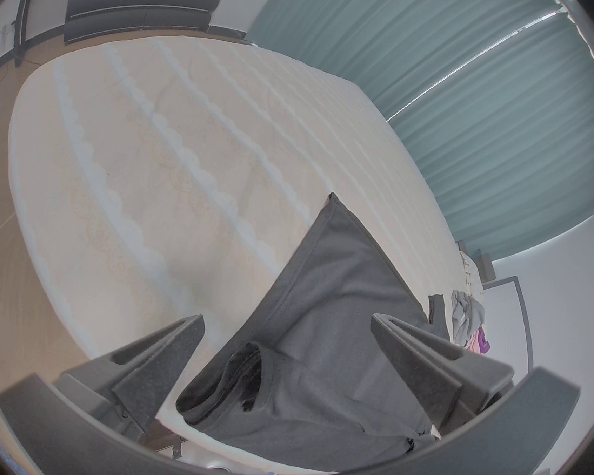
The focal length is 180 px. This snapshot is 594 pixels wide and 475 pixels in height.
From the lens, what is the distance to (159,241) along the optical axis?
0.370 ft

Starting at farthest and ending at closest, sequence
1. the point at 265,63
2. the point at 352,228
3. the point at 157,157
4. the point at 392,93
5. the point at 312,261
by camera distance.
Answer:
the point at 392,93 → the point at 265,63 → the point at 352,228 → the point at 312,261 → the point at 157,157

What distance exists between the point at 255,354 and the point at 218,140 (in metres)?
0.207

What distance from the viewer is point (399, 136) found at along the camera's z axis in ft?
4.174

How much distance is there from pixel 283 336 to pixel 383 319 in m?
0.097

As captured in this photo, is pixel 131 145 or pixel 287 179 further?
pixel 287 179

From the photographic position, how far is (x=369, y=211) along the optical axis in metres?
0.324

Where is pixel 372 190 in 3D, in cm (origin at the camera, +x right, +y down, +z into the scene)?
(15.8, -9.7, 36.2)

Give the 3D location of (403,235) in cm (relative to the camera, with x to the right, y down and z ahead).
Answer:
(25.2, -0.3, 39.8)

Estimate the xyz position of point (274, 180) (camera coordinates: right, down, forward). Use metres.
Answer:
(-0.026, -0.065, 0.201)

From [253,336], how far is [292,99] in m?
0.394

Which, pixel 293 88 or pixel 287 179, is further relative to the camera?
pixel 293 88

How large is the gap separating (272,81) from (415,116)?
1.421m

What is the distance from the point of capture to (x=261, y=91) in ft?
0.829

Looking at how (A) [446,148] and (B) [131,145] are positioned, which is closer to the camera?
(B) [131,145]

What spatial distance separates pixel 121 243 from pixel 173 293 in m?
0.052

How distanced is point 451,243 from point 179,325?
4.487 ft

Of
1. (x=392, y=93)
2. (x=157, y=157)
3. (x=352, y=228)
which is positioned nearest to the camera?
(x=157, y=157)

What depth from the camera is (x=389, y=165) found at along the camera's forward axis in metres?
0.531

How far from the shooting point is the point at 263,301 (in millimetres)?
151

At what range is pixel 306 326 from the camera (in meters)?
0.165

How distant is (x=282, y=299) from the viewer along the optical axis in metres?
0.161

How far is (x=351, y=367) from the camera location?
0.181 metres
